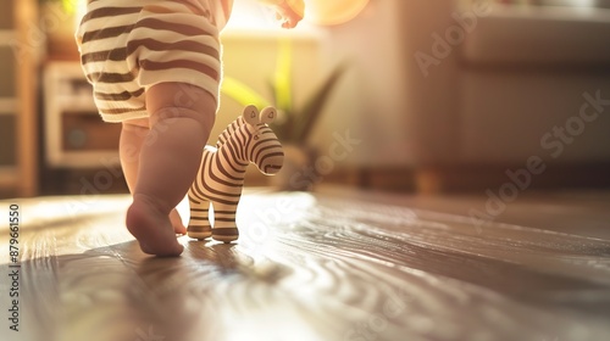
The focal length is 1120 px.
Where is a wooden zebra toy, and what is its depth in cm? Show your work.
Pixel: (232, 172)
Endpoints: (195, 238), (267, 107)
Size in pixels = √((267 - 195)² + (238 - 107)²) = 149 px
Actual size ≈ 17.4 cm
Distance from the camera = focal length × actual size / size in pixels = 1120 × 17.4 / 149 = 130.8 cm
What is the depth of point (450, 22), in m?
2.52
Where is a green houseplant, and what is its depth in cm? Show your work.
Pixel: (289, 116)
Endpoints: (279, 42), (304, 189)
Size in pixels = √((304 - 279)² + (189 - 42)²) = 149 px
Actual size ≈ 37.2 cm
Distance from the camera = focal length × actual size / size in pixels = 1120 × 37.2 / 149 = 279.6 cm
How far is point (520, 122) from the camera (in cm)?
256.2
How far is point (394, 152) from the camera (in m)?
2.65
